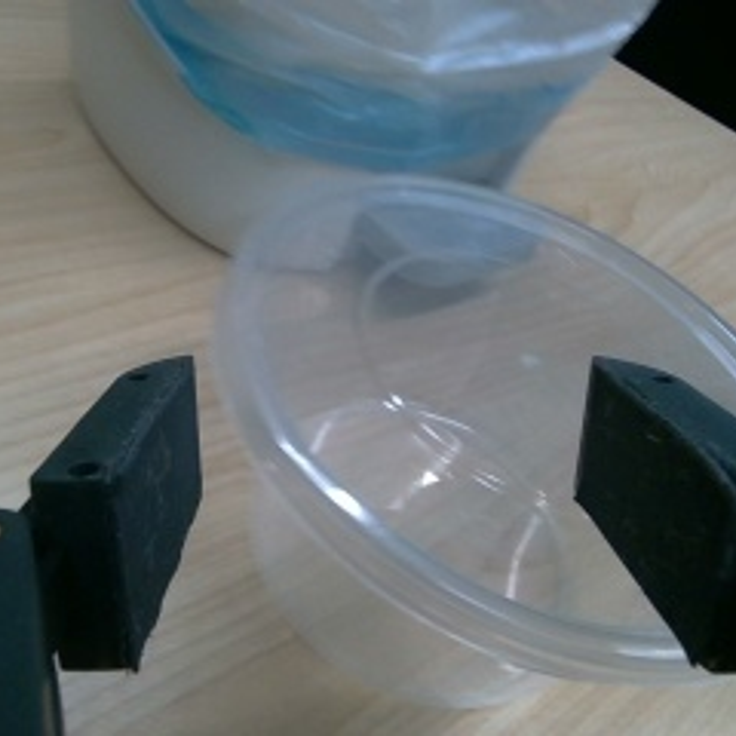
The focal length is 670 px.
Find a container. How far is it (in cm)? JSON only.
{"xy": [427, 302], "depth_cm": 17.0}
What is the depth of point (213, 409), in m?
0.183
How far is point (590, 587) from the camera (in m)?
0.159
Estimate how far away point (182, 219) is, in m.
0.229
